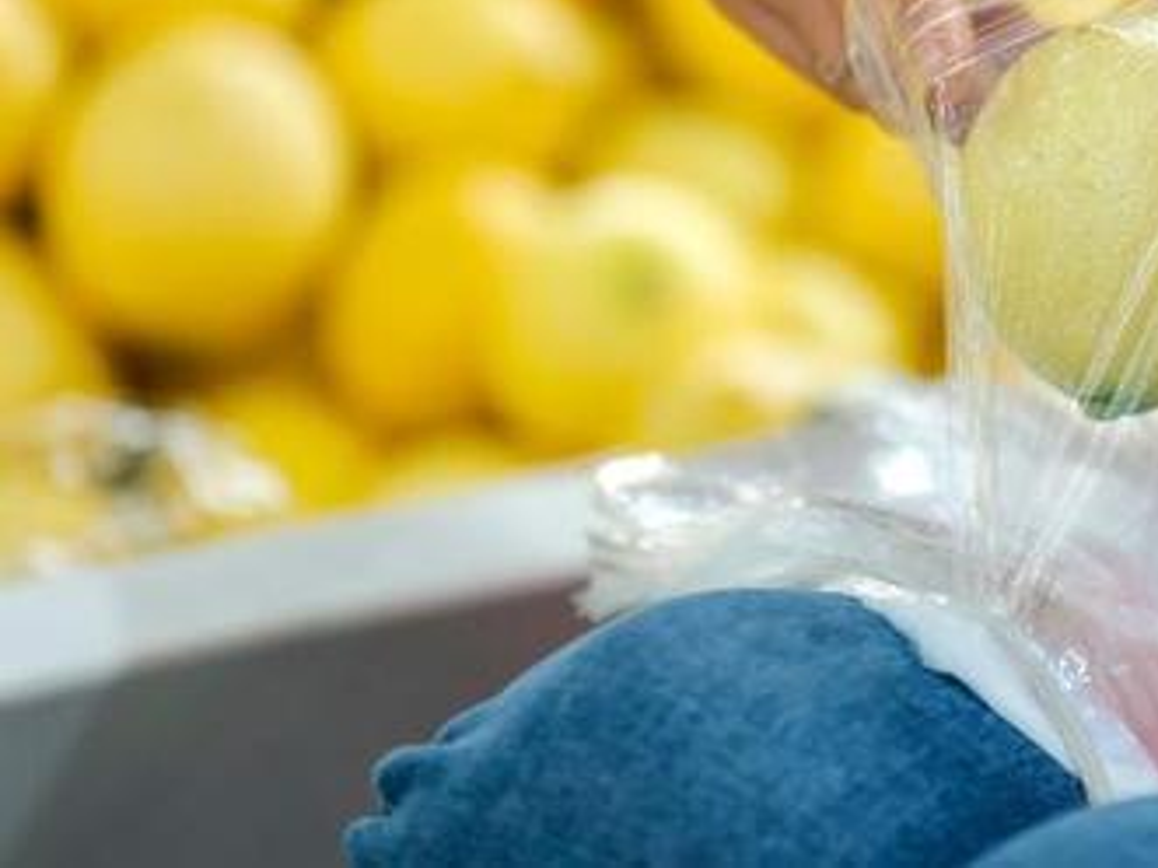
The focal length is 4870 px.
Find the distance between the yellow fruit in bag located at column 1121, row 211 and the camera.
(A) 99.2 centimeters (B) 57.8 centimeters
(A)
